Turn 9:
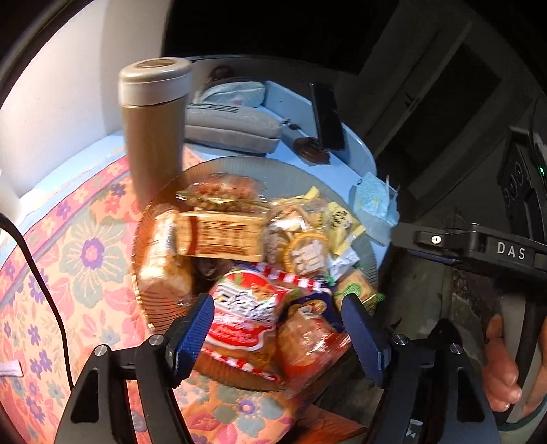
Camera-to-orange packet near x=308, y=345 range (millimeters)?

145 mm

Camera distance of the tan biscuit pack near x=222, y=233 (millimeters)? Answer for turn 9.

162 mm

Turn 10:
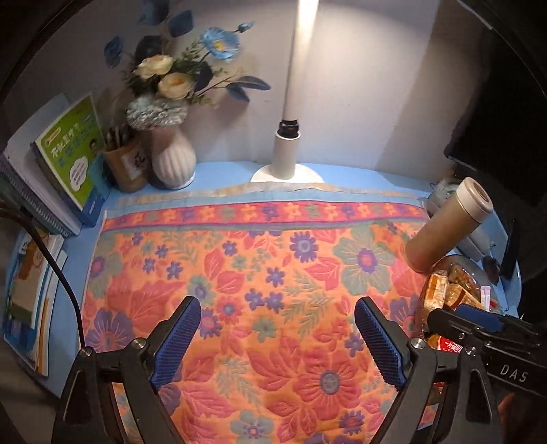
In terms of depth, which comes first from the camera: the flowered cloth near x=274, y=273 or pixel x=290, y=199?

the flowered cloth near x=274, y=273

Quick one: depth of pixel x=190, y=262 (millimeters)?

318 mm

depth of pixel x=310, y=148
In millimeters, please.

446 mm

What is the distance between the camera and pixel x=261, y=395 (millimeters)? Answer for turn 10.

224 mm

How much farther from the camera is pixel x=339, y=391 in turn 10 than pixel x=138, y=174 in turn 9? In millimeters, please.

46 mm

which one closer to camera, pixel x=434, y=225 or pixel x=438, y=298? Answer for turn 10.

pixel x=438, y=298

